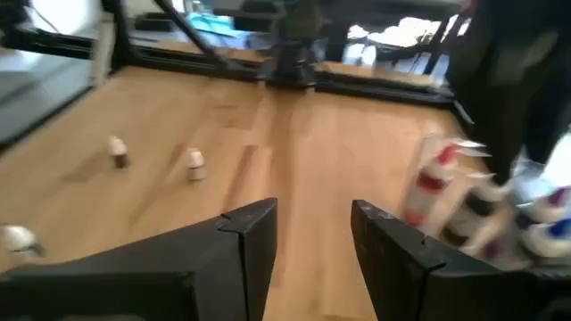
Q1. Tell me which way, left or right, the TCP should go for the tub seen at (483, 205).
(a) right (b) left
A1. a

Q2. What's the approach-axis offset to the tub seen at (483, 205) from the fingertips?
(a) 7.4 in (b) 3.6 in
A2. a

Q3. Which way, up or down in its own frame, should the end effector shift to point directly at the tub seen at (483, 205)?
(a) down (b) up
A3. a

